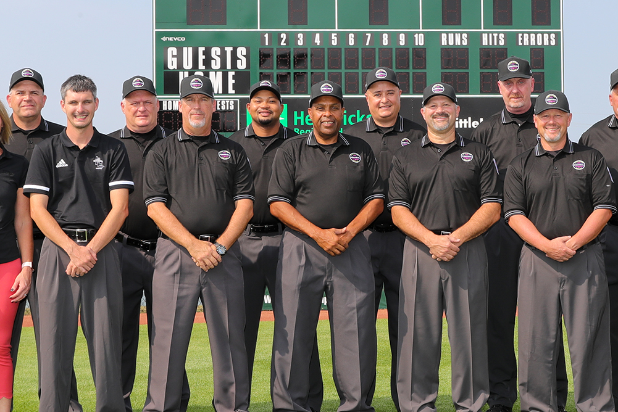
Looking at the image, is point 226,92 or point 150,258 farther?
point 226,92

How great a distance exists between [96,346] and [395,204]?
1.85 m

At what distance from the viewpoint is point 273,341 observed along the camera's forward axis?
548 cm

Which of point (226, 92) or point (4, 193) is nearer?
point (4, 193)

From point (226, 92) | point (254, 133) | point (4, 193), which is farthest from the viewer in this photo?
point (226, 92)

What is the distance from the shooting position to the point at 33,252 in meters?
5.35

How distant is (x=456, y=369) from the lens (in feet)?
17.9

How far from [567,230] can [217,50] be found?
31.7ft

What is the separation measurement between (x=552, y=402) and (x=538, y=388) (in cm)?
11

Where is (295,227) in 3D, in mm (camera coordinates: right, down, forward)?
(-76, 121, 5372)

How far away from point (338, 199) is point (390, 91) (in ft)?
3.37

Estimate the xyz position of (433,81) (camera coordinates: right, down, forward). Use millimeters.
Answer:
(1911, -1907, 14067)

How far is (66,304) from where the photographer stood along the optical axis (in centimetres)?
514

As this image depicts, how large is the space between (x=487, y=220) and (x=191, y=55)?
31.3 ft

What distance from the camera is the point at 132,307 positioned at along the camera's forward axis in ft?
19.4

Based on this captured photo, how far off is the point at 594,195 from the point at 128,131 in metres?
2.96

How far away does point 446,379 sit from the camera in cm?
764

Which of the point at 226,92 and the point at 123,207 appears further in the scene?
the point at 226,92

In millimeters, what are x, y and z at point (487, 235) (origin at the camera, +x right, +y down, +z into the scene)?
(1118, 183, 5765)

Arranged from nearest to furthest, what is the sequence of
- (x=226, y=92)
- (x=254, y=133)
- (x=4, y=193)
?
(x=4, y=193)
(x=254, y=133)
(x=226, y=92)

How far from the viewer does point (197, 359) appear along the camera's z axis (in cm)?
925

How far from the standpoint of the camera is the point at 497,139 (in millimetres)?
6098

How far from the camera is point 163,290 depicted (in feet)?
17.3
